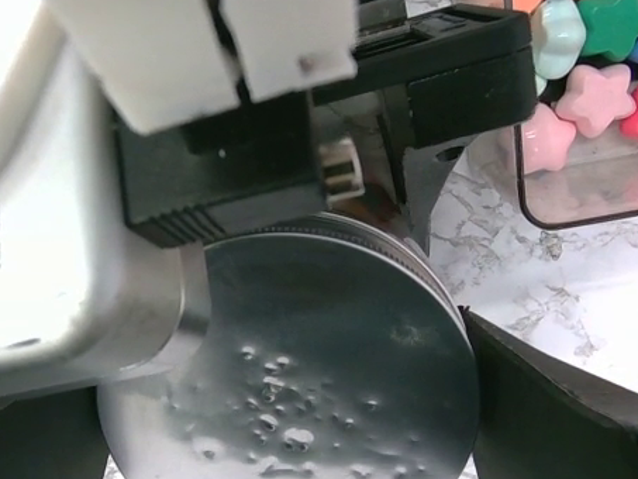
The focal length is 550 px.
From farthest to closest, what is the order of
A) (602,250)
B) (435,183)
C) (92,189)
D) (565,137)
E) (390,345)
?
(602,250), (565,137), (435,183), (390,345), (92,189)

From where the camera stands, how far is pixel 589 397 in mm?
89

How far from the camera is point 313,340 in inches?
4.52

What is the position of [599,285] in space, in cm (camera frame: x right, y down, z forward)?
(11.1, 1.8, 22.1)

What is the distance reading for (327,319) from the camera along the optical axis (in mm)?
113

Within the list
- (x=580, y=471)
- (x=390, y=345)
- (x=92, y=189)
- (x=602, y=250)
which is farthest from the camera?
(x=602, y=250)

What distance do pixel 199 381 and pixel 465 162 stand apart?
13.1 centimetres

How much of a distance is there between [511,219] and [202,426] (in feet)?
0.469

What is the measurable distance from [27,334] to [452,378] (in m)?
0.093

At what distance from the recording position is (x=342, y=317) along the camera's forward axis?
11.3 cm

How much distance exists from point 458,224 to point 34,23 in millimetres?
189

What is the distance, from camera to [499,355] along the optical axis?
4.51 inches

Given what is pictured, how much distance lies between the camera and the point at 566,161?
201 mm

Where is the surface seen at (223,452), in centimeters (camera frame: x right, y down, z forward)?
(-2.2, 4.8, 12.2)

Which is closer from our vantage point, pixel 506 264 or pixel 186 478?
pixel 186 478

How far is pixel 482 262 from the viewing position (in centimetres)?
21.7

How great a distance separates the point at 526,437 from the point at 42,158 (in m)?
0.094

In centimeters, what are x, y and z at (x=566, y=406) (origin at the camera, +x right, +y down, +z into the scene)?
(3.8, 2.6, 8.6)

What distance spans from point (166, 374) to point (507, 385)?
0.235ft

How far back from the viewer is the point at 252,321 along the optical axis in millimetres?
115

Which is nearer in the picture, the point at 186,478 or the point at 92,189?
the point at 92,189

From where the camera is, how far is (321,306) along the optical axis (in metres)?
0.113

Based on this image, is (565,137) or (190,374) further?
(565,137)
